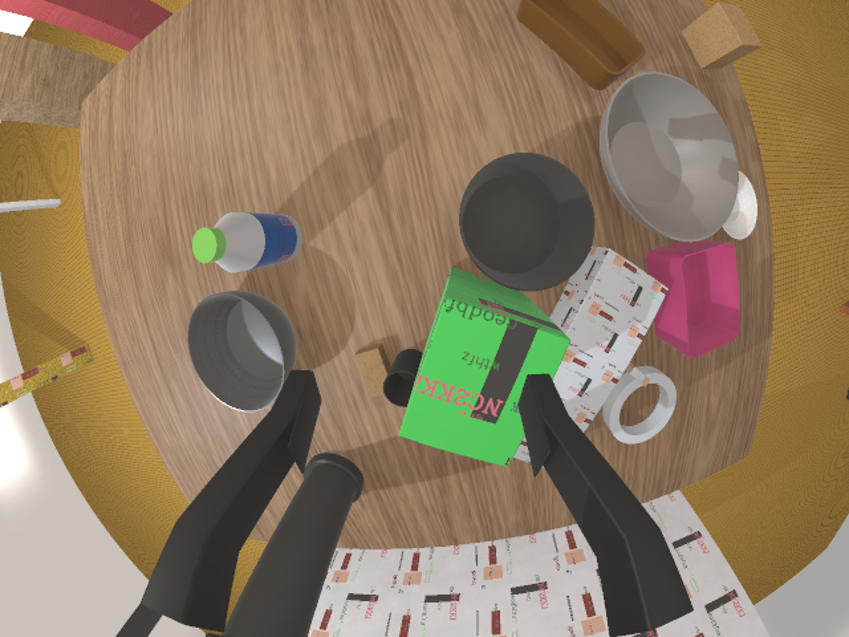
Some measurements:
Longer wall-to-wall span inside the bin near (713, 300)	11.1 cm
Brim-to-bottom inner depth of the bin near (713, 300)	7.0 cm
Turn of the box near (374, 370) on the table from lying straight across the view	73 deg
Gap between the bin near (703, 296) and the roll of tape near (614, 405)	3.8 cm
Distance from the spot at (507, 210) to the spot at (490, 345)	19.9 cm
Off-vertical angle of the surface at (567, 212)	2 deg
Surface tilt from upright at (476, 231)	90 deg
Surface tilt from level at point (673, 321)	90 deg
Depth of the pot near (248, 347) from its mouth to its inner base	6.3 cm
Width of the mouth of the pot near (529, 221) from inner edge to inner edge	11.0 cm
